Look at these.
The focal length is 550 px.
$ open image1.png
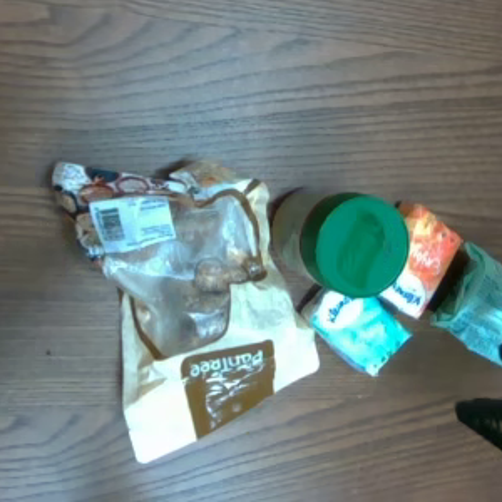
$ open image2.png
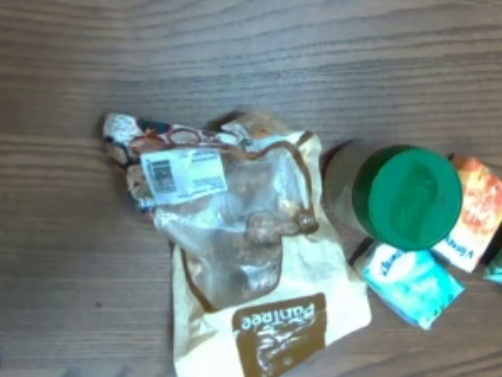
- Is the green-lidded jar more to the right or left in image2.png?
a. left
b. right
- b
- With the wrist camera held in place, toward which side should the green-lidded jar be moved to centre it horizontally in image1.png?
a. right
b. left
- b
